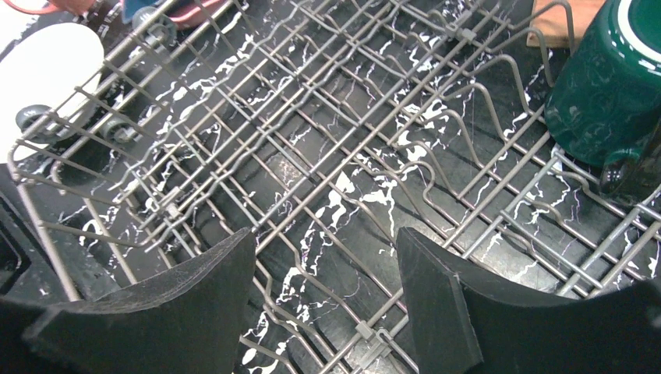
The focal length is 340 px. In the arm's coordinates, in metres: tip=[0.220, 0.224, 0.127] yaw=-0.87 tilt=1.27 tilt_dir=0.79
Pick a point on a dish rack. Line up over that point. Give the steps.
Dish rack: pixel (350, 99)
Spot straight below the gripper: (367, 270)
Error right in the image ≈ -0.008 m
Error up in the image ≈ 0.153 m
Image right, in the arm's axes = (cos(yaw), sin(yaw)) = (cos(-0.87), sin(-0.87)) = (0.645, -0.764)
Image up, in the arm's axes = (-sin(yaw), cos(yaw)) = (0.764, 0.645)
Move = error right · image right + error up · image up = -0.008 · (0.645, -0.764) + 0.153 · (0.764, 0.645) = (0.112, 0.105) m
Target = tip + move = (0.220, 0.224) + (0.112, 0.105) = (0.332, 0.329) m
Distance to move = √(0.112² + 0.105²) = 0.154 m
Already lined up (within 0.02 m)? 0.154 ≥ 0.02, so no
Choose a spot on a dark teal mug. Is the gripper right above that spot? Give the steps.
Dark teal mug: pixel (602, 113)
Spot straight below the gripper: (367, 270)
Error right in the image ≈ 0.150 m
Error up in the image ≈ 0.074 m
Image right, in the arm's axes = (cos(yaw), sin(yaw)) = (cos(-0.87), sin(-0.87)) = (0.645, -0.764)
Image up, in the arm's axes = (-sin(yaw), cos(yaw)) = (0.764, 0.645)
Move = error right · image right + error up · image up = 0.150 · (0.645, -0.764) + 0.074 · (0.764, 0.645) = (0.153, -0.067) m
Target = tip + move = (0.220, 0.224) + (0.153, -0.067) = (0.373, 0.157) m
Distance to move = √(0.153² + (-0.067)²) = 0.167 m
Lined up (within 0.02 m)? 0.167 ≥ 0.02, so no
